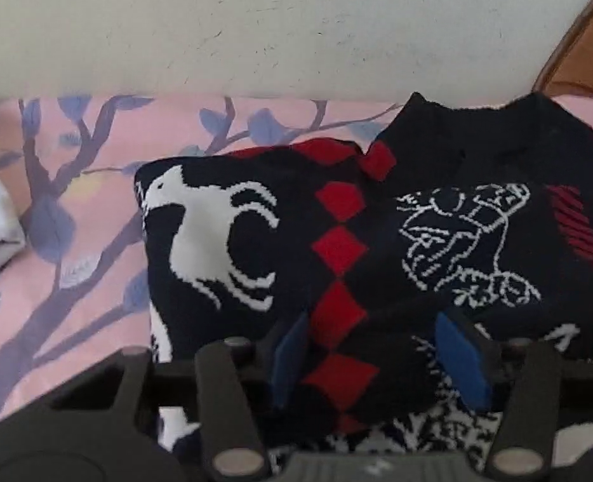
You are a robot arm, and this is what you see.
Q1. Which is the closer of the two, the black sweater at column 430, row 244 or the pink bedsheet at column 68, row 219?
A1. The black sweater

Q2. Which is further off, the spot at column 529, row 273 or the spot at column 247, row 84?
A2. The spot at column 247, row 84

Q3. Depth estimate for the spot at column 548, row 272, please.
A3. Approximately 17.4 cm

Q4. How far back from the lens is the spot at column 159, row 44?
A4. Approximately 28.9 cm

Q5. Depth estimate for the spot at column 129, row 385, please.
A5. Approximately 8.4 cm

